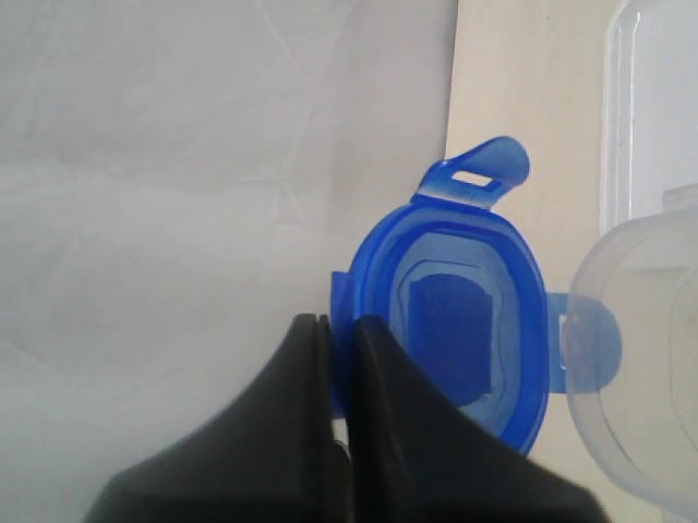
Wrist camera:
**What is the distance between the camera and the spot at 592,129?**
around 0.411 m

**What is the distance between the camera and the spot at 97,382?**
around 0.501 m

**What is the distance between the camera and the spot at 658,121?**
around 0.354 m

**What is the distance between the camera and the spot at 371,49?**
around 0.623 m

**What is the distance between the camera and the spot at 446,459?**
around 0.066 m

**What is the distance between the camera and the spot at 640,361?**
around 0.343 m

